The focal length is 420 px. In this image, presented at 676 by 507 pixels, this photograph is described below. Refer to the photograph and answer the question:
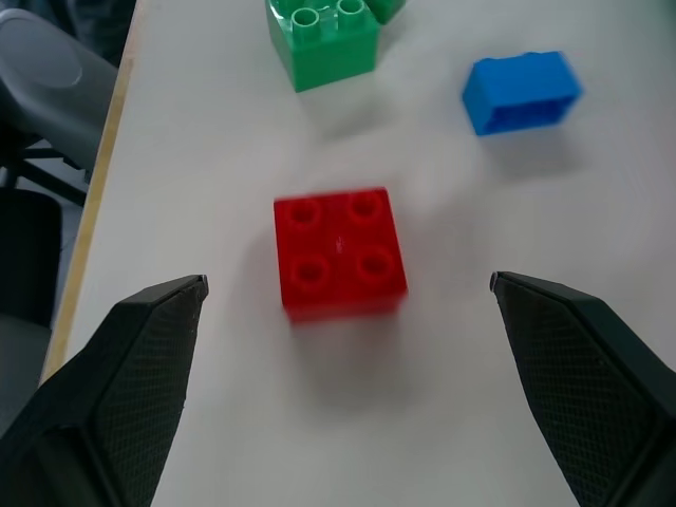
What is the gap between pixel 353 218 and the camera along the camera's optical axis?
0.111 meters

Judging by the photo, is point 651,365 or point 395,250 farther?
point 395,250

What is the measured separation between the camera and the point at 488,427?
0.362 ft

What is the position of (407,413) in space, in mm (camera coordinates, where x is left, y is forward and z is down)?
(-20, 114, 44)

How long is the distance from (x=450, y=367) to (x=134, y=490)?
0.273 ft

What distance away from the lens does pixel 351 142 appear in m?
0.149

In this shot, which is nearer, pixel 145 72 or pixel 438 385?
pixel 438 385

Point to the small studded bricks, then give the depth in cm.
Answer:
(340, 250), 10.9 cm

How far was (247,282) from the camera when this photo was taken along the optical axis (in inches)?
5.05

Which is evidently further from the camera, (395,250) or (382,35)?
(382,35)

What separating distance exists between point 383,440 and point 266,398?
0.111 feet

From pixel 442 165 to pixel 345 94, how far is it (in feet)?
0.152

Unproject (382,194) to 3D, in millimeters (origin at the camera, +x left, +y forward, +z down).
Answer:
(-14, 114, -16)

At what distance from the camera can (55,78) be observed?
33.4 centimetres

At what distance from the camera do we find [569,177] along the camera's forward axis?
0.462 feet

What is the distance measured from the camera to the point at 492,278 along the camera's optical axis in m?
0.104

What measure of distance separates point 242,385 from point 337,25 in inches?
4.78

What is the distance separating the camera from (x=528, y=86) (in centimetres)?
13.8
